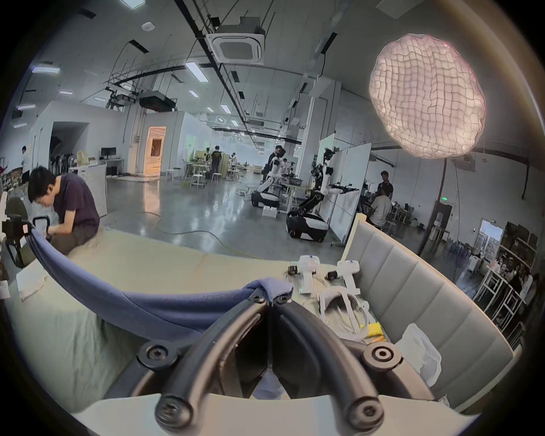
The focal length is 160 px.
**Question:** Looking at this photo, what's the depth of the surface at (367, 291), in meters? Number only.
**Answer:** 0.682

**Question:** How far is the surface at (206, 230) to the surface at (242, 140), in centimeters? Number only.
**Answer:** 535.7

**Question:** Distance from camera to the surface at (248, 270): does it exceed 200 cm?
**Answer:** No

